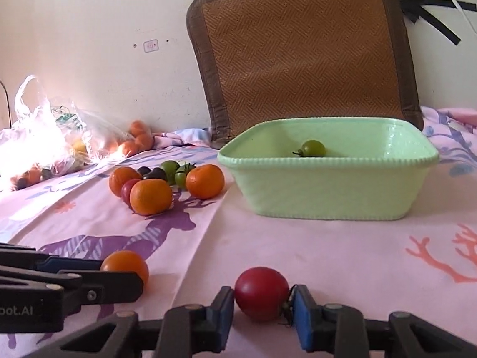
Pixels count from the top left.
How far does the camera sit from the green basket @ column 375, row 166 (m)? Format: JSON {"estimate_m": 0.18}
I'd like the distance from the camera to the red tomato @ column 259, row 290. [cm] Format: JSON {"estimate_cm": 13}
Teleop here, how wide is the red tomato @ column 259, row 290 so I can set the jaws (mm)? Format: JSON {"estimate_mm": 23}
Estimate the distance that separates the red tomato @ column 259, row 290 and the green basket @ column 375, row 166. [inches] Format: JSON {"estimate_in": 4}
